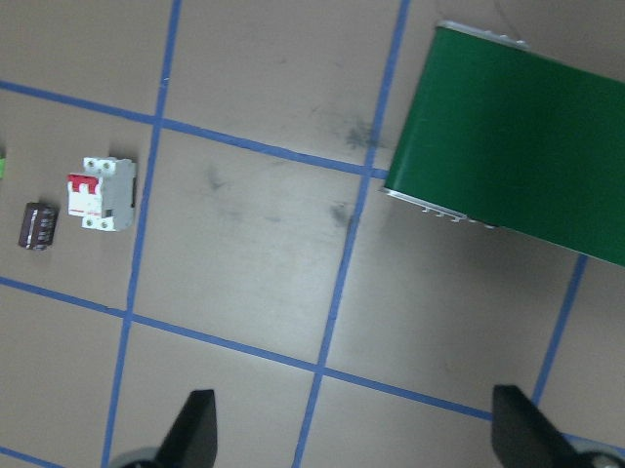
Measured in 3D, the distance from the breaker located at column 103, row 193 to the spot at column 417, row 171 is 32 cm.
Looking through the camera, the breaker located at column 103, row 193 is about 47 cm away.
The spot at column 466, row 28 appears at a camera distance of 44 cm.
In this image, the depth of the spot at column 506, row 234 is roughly 48 cm.
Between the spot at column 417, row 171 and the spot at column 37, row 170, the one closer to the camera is the spot at column 417, row 171.
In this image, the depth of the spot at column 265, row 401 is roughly 54 cm.
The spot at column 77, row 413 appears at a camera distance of 57 cm.
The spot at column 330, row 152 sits 49 cm from the camera.
